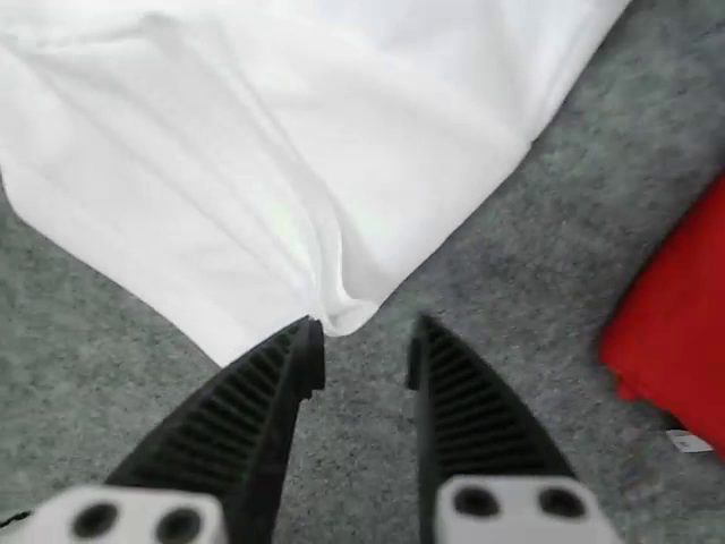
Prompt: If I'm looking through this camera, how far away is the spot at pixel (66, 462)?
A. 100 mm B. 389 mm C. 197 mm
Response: C

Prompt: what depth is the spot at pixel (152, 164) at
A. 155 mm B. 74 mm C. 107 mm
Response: A

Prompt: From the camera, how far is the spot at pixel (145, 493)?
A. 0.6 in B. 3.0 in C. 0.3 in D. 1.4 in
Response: B

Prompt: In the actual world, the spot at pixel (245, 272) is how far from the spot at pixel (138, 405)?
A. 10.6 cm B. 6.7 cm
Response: B

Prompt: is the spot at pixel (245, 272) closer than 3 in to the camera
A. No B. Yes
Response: A

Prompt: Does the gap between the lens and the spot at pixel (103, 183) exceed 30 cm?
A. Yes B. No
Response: B

